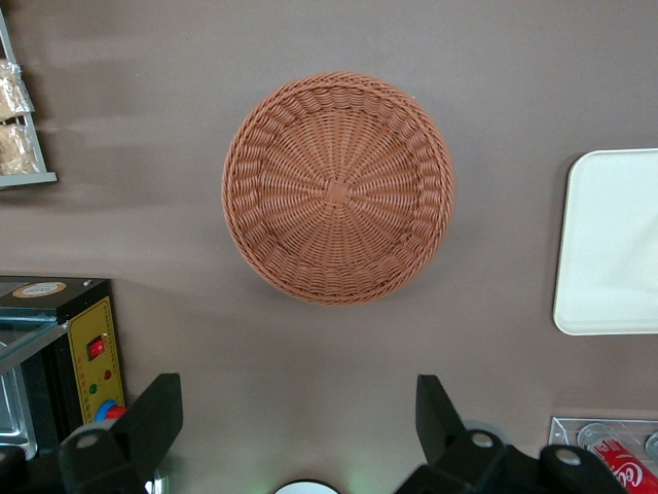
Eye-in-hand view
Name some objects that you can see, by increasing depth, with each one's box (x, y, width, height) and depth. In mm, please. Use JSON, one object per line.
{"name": "black and yellow toaster oven", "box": [0, 276, 124, 182], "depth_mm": 498}
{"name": "round wicker basket", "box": [222, 72, 231, 233], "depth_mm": 539}
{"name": "gray rack", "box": [0, 10, 57, 179], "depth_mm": 540}
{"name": "white rectangular tray", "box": [554, 149, 104, 187], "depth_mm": 569}
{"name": "red soda can", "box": [578, 423, 80, 71], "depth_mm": 599}

